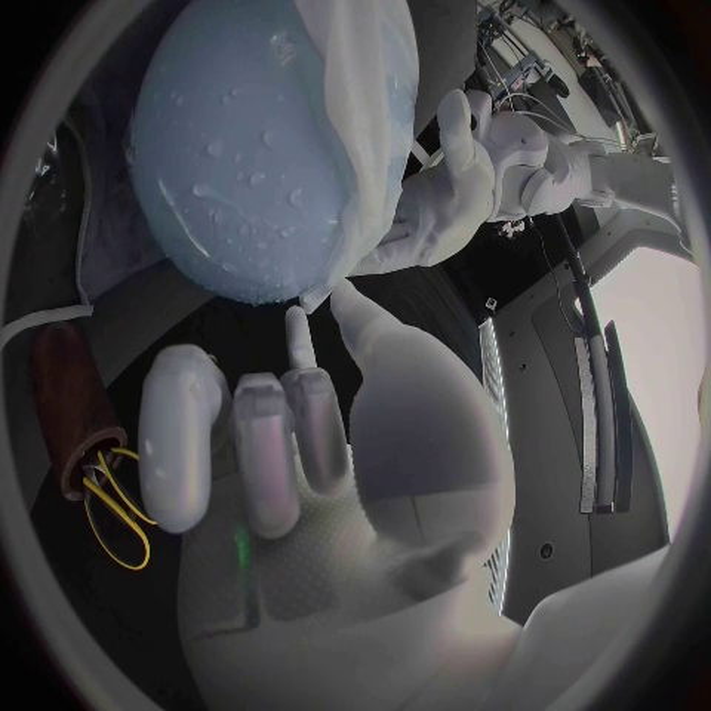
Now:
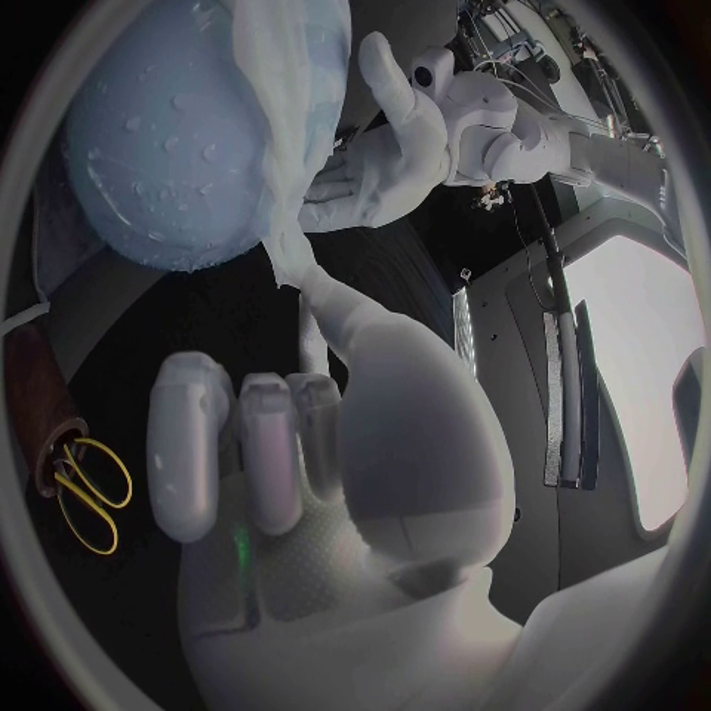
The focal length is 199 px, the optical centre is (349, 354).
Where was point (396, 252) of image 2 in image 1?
[423, 285]
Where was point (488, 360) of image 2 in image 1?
[517, 391]
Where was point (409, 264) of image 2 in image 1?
[436, 297]
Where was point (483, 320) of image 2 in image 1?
[511, 350]
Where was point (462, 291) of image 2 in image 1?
[489, 321]
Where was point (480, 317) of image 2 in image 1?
[508, 347]
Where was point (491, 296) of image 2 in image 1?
[517, 325]
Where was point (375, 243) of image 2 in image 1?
[403, 277]
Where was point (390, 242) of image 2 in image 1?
[417, 275]
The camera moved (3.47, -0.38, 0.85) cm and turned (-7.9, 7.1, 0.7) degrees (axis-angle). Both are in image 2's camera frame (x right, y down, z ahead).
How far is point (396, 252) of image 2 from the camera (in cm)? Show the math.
Same point in image 1: (423, 285)
Lens distortion: too large to triangulate
Depth ≈ 165.9 cm
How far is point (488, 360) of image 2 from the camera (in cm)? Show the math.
Same point in image 1: (517, 391)
Lens distortion: too large to triangulate
Depth ≈ 174.2 cm
